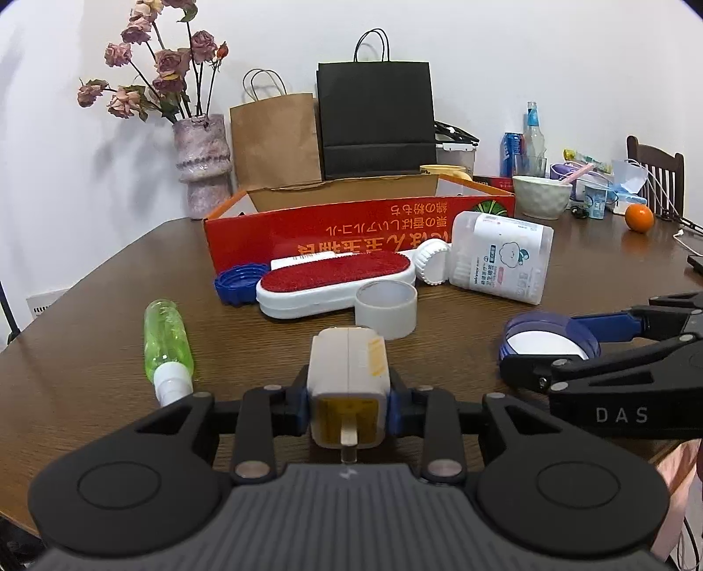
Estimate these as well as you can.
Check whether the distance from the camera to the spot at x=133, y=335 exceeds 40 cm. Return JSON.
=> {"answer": false}
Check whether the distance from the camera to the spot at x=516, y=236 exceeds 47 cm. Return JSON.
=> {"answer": false}
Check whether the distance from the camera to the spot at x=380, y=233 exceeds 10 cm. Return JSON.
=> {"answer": true}
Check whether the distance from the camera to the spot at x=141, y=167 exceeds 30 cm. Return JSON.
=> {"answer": true}
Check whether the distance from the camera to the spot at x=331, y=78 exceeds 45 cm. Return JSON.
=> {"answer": true}
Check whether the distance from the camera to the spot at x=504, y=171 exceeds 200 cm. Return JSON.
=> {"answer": false}
